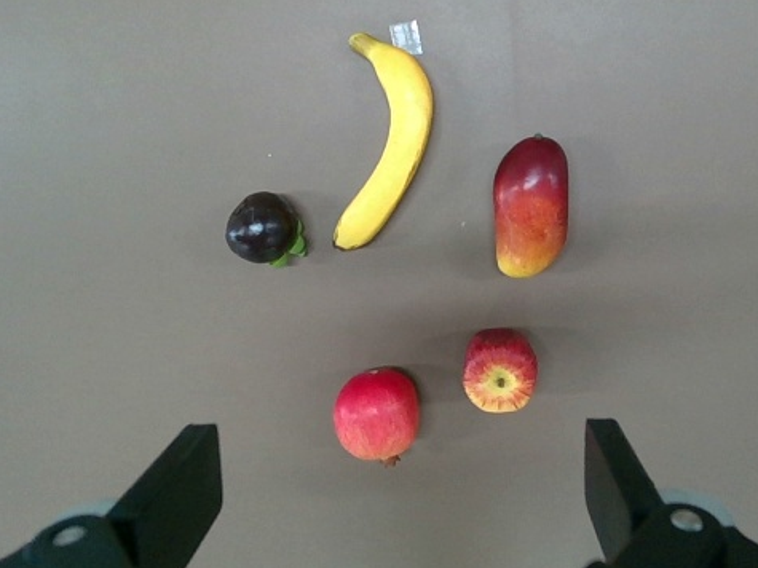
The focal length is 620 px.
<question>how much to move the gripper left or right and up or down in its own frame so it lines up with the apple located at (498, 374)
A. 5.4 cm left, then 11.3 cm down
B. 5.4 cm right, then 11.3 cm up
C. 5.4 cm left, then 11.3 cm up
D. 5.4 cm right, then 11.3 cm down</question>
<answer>D.</answer>
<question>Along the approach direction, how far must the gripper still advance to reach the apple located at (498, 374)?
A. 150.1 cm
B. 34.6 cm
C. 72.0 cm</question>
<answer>B.</answer>
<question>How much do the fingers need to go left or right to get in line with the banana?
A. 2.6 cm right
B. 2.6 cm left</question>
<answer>B.</answer>
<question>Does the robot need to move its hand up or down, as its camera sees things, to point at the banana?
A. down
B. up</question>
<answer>B.</answer>
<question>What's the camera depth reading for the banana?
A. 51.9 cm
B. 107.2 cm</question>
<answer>A.</answer>
